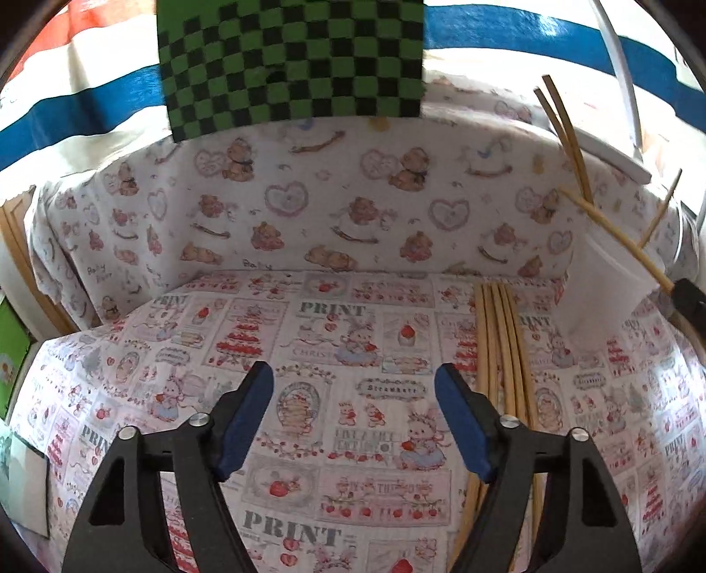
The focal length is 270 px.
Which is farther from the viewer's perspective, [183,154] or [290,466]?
[183,154]

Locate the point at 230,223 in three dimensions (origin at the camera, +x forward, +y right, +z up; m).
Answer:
(0.217, -0.106, 0.063)

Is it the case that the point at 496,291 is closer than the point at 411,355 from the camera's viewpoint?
No

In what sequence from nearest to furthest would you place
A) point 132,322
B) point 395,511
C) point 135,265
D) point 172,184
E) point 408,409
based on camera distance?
1. point 395,511
2. point 408,409
3. point 172,184
4. point 132,322
5. point 135,265

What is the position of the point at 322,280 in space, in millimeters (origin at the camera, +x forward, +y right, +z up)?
(248, -27, 13)

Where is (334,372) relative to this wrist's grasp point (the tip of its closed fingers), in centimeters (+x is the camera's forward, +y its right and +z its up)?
(4.8, -1.1, -1.8)

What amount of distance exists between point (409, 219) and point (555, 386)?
0.598 feet

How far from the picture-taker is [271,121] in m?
0.141

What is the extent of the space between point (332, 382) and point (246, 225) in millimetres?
149

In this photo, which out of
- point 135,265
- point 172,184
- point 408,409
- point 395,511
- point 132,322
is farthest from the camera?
point 135,265

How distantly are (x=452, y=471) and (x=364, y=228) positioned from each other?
0.192m

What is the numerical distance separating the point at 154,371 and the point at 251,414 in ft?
0.509

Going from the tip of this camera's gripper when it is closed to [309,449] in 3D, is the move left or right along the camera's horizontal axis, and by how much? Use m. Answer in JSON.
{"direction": "left", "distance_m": 0.024}

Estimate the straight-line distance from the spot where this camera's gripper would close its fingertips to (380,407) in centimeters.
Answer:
5.0

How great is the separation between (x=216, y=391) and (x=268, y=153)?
17.5cm

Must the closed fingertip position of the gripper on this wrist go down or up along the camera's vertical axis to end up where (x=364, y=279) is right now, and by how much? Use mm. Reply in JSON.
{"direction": "up", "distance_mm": 48}

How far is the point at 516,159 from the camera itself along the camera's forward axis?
16.5 cm

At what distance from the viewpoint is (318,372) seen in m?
0.178

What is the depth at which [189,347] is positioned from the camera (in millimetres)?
191

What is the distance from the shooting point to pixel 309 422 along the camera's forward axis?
15.2 cm

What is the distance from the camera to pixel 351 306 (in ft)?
0.734

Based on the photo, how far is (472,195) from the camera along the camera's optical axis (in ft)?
0.637

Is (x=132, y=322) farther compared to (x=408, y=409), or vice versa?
(x=132, y=322)

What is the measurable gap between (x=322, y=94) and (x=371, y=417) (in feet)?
0.651

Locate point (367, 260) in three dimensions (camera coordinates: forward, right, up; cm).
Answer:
(24.7, 1.5, 3.1)

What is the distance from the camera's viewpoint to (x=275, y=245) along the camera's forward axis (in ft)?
0.765

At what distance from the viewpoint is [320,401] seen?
0.534ft
